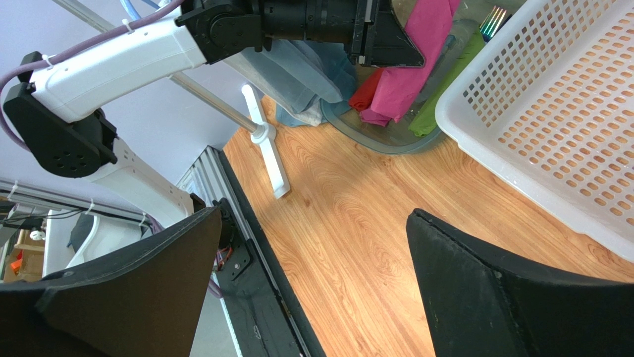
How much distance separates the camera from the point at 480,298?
8.2 cm

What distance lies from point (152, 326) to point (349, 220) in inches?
18.38

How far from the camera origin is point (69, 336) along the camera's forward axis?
0.060 m

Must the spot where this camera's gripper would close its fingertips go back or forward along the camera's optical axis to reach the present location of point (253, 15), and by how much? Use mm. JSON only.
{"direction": "forward", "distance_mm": 188}

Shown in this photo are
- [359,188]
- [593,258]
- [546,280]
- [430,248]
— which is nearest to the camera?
[546,280]

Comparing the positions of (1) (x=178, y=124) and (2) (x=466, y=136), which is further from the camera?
(1) (x=178, y=124)

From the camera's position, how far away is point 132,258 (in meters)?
0.088

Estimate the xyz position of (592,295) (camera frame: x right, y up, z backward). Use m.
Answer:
(0.043, -0.018, -0.049)

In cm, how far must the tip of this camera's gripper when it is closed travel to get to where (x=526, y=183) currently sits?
26.0

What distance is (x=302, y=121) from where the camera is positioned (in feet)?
2.228

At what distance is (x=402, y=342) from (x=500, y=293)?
412 millimetres

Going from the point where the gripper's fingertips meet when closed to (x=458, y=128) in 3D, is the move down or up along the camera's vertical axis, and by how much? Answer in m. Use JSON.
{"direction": "up", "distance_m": 0.074}

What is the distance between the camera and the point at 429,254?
0.118 m

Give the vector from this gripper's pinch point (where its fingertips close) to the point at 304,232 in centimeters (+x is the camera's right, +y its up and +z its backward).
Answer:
(-1.5, -8.6, -44.6)

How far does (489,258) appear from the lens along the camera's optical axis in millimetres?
84

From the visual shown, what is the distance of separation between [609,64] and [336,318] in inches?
19.37

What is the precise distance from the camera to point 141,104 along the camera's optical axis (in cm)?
75.6

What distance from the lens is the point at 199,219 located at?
0.127 metres

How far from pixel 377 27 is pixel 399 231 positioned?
285mm

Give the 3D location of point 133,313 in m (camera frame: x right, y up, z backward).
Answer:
(-0.045, -0.034, -0.080)

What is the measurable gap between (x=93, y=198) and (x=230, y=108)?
50.0cm

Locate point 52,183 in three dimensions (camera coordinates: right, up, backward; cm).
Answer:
(-63.7, -1.5, -77.3)

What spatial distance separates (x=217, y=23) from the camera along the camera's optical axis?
0.331 meters

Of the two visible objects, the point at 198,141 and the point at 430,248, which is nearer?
the point at 430,248

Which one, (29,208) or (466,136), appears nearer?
(466,136)

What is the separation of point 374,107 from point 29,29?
60.5 cm

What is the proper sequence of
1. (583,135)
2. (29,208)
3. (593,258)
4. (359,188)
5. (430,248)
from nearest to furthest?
1. (430,248)
2. (593,258)
3. (583,135)
4. (359,188)
5. (29,208)
